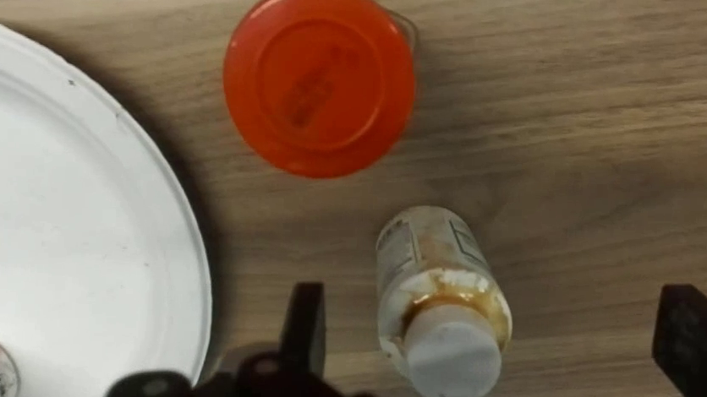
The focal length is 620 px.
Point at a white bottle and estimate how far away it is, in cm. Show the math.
Position in the image: (442, 310)
Endpoints: (378, 306), (506, 303)
Span in the image = √((506 − 378)² + (306 − 303)²) = 128 px
Physical span ≈ 3.9 cm
Depth = focal length × physical span ÷ span in the image = 620 × 3.9 ÷ 128 = 18.9 cm
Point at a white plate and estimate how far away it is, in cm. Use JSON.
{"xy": [18, 234], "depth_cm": 25.9}
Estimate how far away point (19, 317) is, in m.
0.271
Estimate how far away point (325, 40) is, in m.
0.135
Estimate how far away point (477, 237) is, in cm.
26.3
